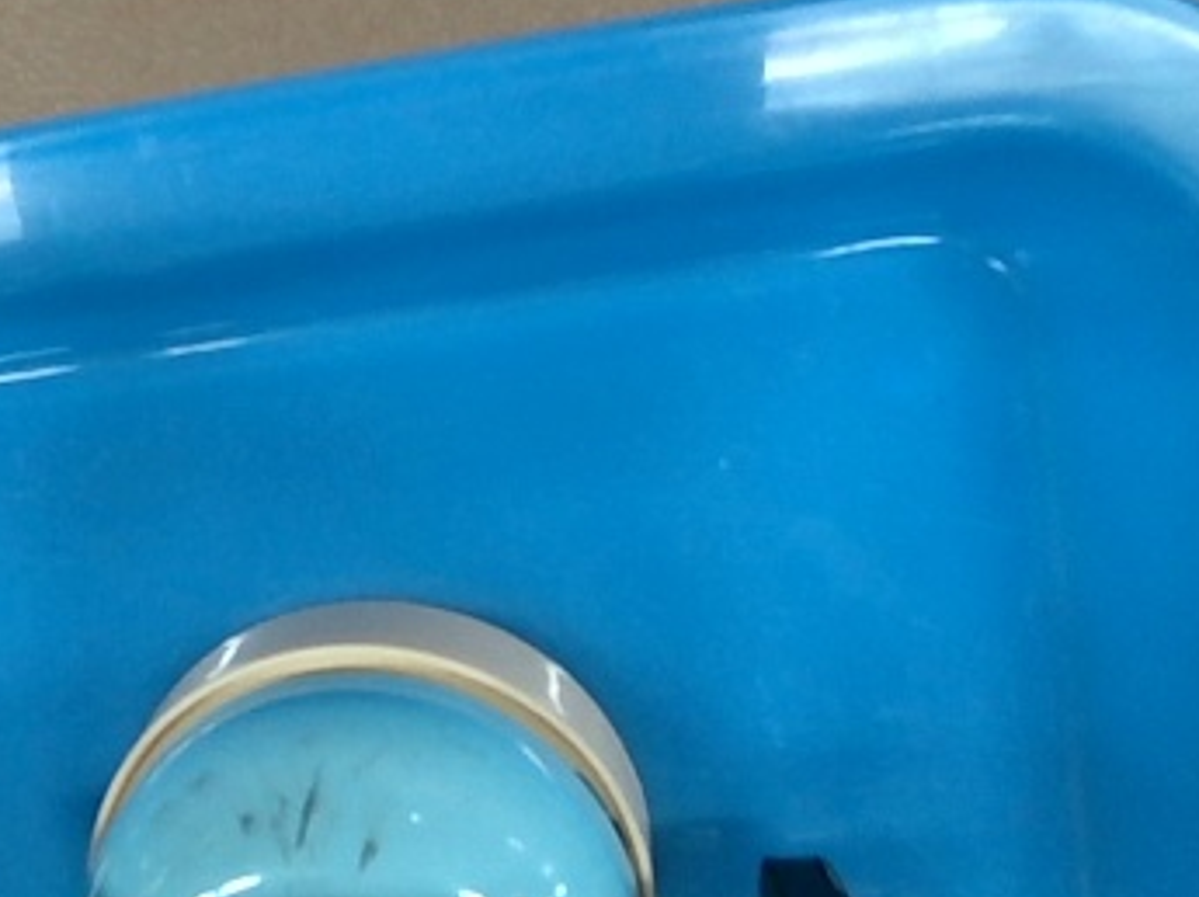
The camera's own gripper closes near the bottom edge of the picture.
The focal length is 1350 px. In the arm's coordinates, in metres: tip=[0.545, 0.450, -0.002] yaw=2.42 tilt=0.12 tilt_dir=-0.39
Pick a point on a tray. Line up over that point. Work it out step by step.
Tray: at (905, 373)
Going straight down, the gripper lands at: (363, 888)
Offset right in the image: about 0.061 m
Offset up in the image: about 0.064 m
Image right, in the arm's axes = (cos(yaw), sin(yaw)) = (cos(2.42), sin(2.42)) = (-0.751, 0.661)
Image up, in the arm's axes = (-sin(yaw), cos(yaw)) = (-0.661, -0.751)
Move = offset right * image right + offset up * image up = 0.061 * (-0.751, 0.661) + 0.064 * (-0.661, -0.751) = (-0.088, -0.008) m
Target = tip + move = (0.545, 0.450) + (-0.088, -0.008) = (0.457, 0.442) m
Distance to move = sqrt((-0.088)^2 + (-0.008)^2) = 0.088 m
Lined up already (within 0.02 m)? 0.088 >= 0.02, so no
